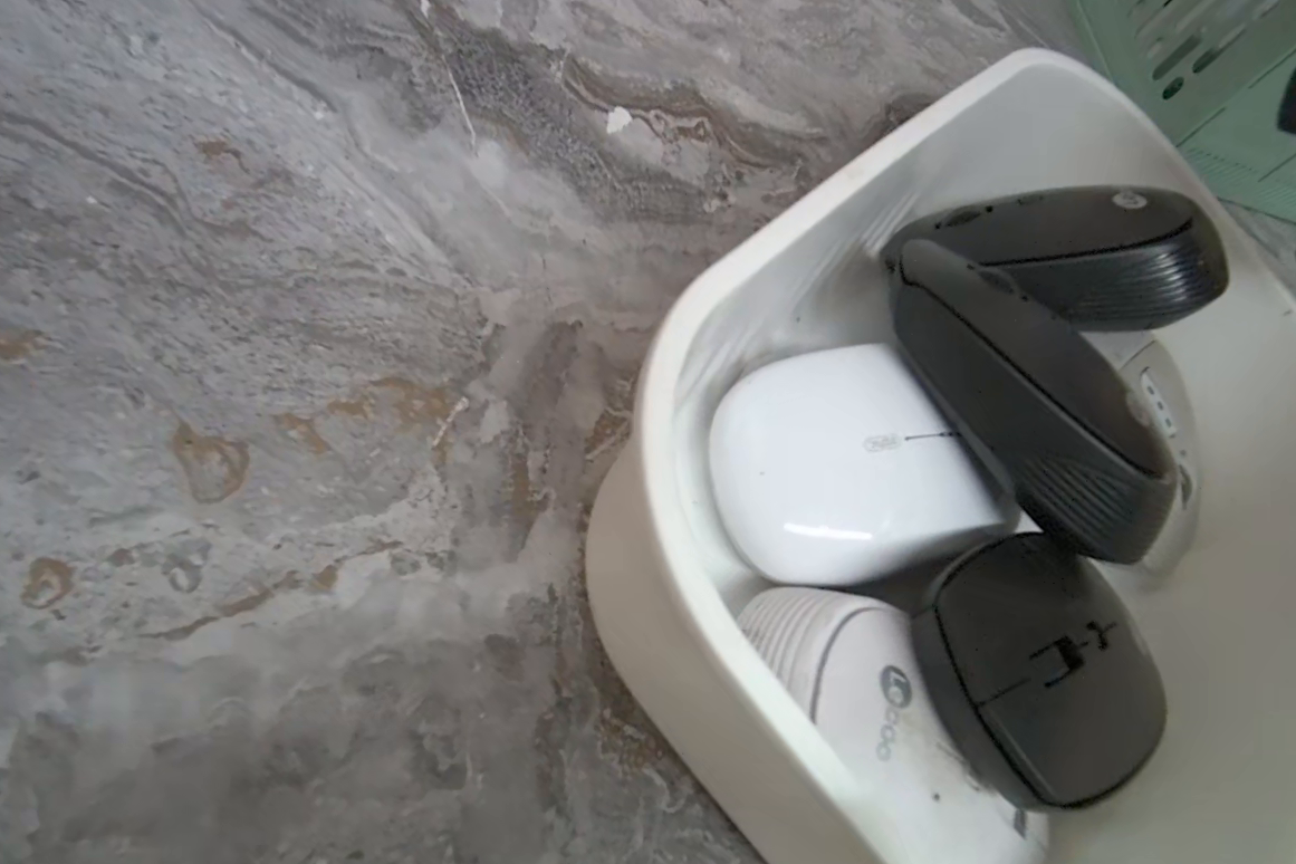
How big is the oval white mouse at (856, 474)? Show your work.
Actual size ≈ 5.4 cm
Edges: (818, 352), (887, 574)
Size in pixels = √((887 - 818)² + (574 - 352)²) = 232 px
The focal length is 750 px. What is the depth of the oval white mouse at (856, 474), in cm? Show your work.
Distance from the camera = focal length × actual size / size in pixels = 750 × 5.4 / 232 = 17.5 cm
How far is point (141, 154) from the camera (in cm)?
16.6
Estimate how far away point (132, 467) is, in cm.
14.5
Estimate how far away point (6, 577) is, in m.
0.131
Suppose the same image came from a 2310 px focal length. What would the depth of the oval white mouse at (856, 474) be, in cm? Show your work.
Distance from the camera = focal length × actual size / size in pixels = 2310 × 5.4 / 232 = 53.8 cm
